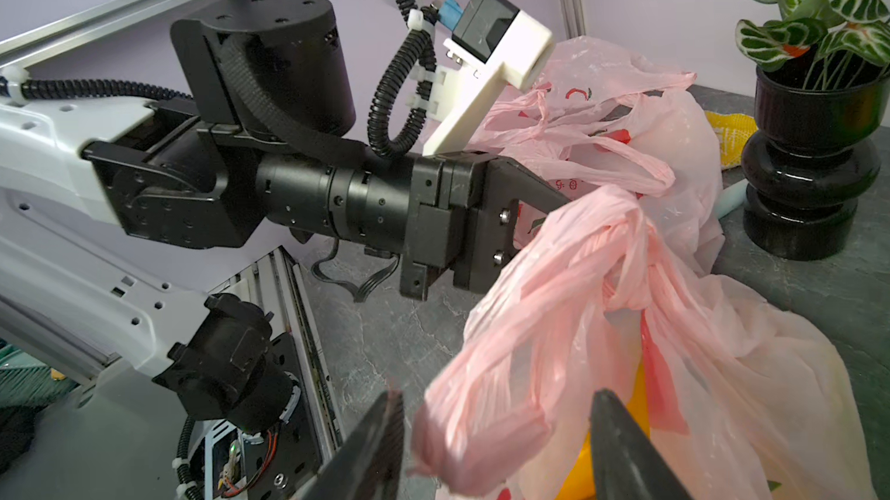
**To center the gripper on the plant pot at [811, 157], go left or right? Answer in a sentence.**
The side of the gripper that the plant pot at [811, 157] is on is the right.

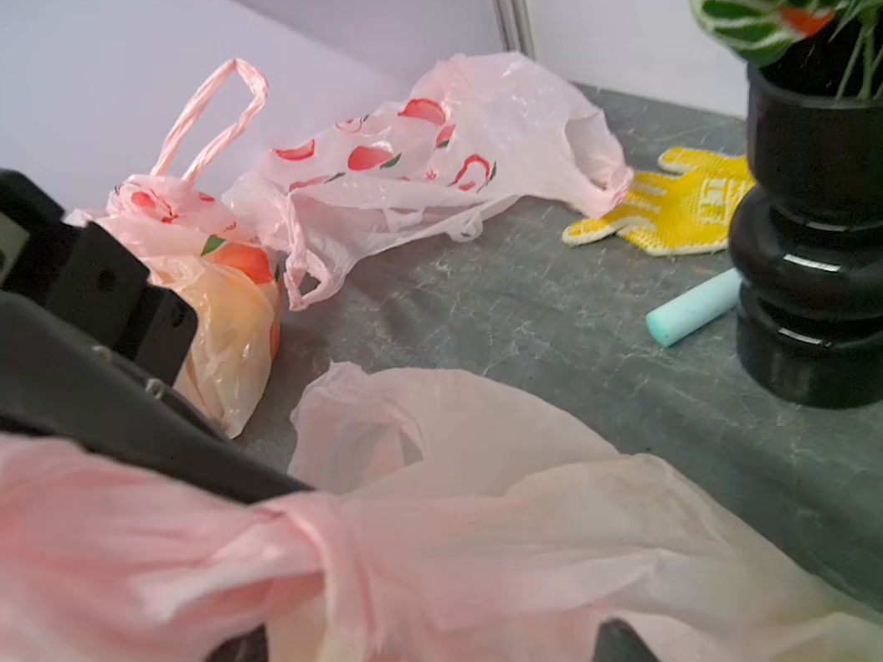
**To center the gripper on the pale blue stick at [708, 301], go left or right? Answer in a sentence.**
The side of the gripper that the pale blue stick at [708, 301] is on is the right.

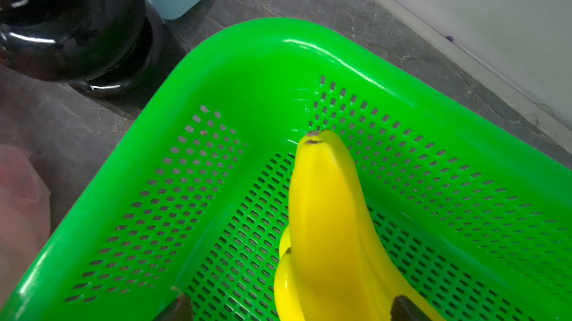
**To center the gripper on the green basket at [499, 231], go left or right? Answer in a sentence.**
The side of the gripper that the green basket at [499, 231] is on is the right.

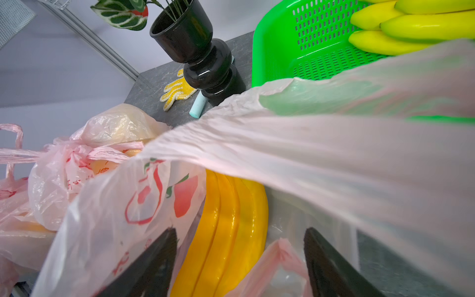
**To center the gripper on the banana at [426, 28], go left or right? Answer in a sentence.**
The side of the gripper that the banana at [426, 28] is on is the right.

